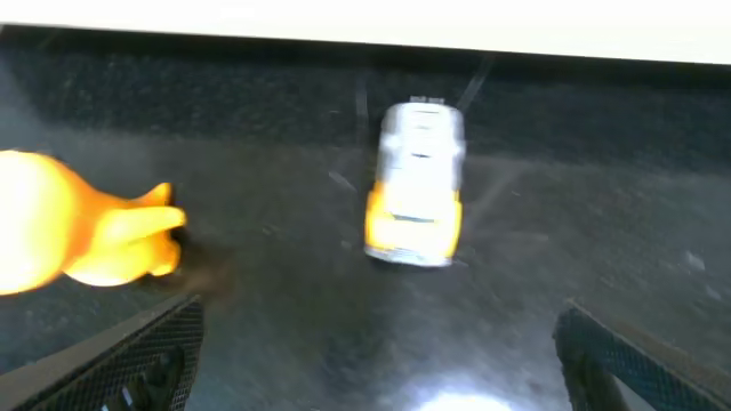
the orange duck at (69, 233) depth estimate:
19 cm.
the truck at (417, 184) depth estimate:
23 cm.
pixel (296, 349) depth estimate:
26 cm.
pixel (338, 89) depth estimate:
35 cm.
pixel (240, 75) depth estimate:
35 cm.
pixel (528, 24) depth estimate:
24 cm.
